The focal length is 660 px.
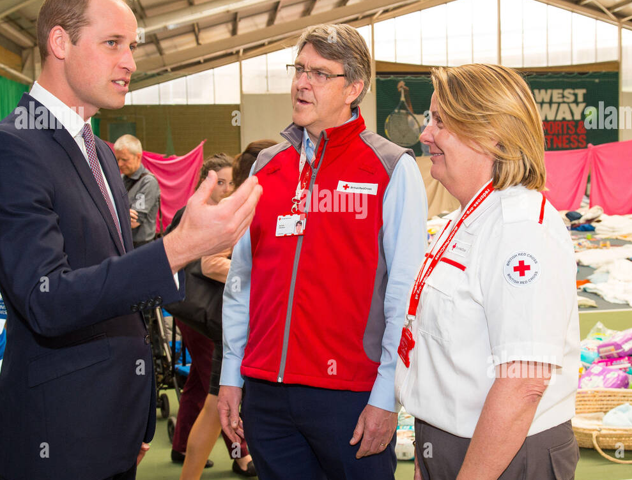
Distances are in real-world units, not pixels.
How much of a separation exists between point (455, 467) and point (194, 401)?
2552 mm

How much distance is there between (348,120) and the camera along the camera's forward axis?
6.31ft

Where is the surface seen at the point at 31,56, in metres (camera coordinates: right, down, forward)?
(-5.26, -3.40, 12.36)

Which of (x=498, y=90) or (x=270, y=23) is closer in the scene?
(x=498, y=90)

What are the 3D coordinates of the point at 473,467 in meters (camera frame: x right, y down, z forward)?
(0.31, 0.44, 1.29)

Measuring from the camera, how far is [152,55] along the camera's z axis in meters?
15.6

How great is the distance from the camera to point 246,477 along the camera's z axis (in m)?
3.50

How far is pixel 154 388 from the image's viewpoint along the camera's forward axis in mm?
1503

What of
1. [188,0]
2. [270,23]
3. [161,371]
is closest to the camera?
[161,371]

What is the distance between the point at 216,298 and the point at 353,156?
1443mm

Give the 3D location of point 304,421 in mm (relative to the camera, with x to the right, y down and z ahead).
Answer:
(-30, 478, 1749)

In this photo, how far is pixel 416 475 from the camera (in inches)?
64.3

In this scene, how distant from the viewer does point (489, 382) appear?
1338 mm

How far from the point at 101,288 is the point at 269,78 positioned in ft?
59.9

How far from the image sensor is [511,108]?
1.40m

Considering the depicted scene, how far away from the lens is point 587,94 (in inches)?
788

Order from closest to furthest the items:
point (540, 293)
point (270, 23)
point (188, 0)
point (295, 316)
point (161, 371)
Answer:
1. point (540, 293)
2. point (295, 316)
3. point (161, 371)
4. point (188, 0)
5. point (270, 23)

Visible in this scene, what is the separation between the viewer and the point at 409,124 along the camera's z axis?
18524mm

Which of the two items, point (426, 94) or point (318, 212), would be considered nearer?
point (318, 212)

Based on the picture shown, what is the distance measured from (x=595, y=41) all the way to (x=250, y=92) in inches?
427

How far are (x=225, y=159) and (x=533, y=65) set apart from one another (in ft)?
59.8

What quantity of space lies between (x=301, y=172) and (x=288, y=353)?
514mm

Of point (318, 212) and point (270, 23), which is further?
point (270, 23)
